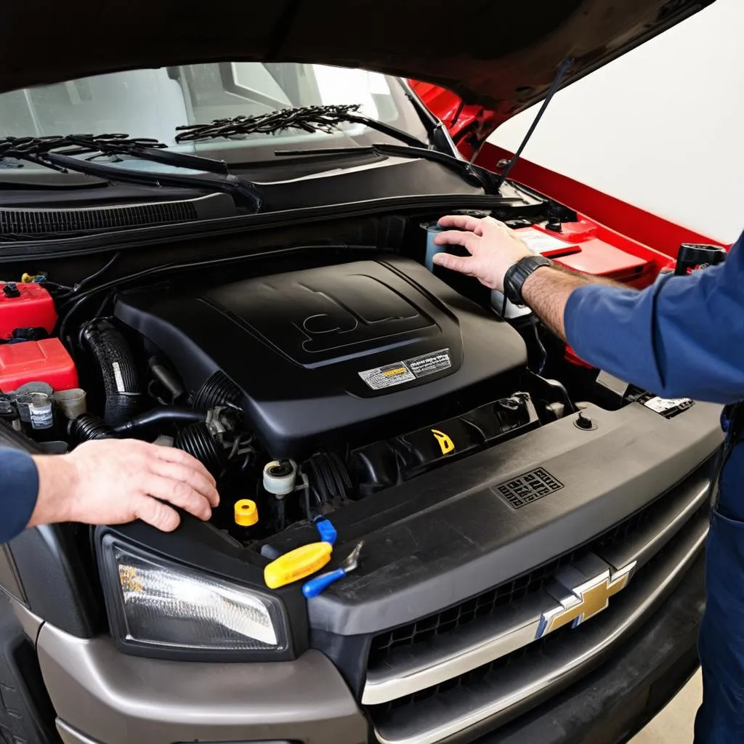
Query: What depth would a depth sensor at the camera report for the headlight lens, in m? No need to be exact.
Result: Looks like 1.3 m.
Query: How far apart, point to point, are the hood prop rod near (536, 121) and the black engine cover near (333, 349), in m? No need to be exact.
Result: approx 0.7 m
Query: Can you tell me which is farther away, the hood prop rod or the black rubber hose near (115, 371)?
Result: The hood prop rod is the more distant one.
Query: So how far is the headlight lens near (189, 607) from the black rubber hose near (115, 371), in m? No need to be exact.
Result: 0.4 m or so.
